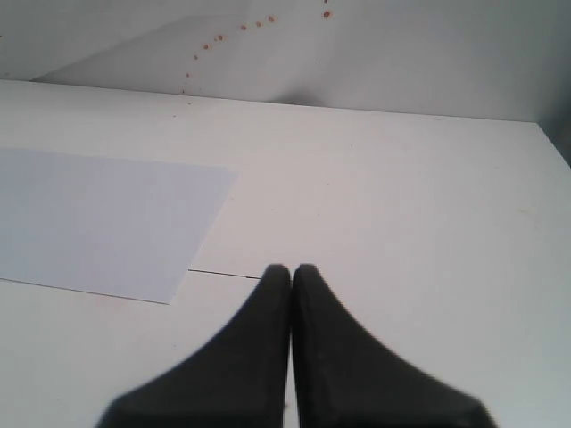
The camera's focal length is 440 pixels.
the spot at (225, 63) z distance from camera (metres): 0.680
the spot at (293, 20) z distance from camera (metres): 0.629
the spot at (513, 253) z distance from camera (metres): 0.415
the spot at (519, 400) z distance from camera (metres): 0.289
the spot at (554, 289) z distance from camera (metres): 0.377
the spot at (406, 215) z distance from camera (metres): 0.459
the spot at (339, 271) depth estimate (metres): 0.384
